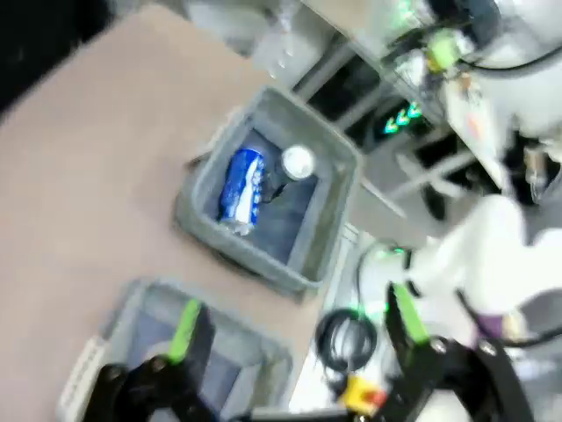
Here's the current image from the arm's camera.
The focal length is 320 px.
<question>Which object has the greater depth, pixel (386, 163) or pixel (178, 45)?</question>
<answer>Pixel (386, 163)</answer>
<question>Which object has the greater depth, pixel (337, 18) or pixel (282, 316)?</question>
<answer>Pixel (337, 18)</answer>
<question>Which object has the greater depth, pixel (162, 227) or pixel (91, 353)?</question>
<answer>Pixel (162, 227)</answer>
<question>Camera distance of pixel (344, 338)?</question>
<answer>67.8 centimeters</answer>
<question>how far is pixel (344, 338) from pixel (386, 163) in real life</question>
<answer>161.7 centimeters</answer>
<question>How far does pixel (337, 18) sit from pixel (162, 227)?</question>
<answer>130.8 centimeters</answer>
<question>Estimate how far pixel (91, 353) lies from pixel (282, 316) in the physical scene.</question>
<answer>28.9 centimeters</answer>
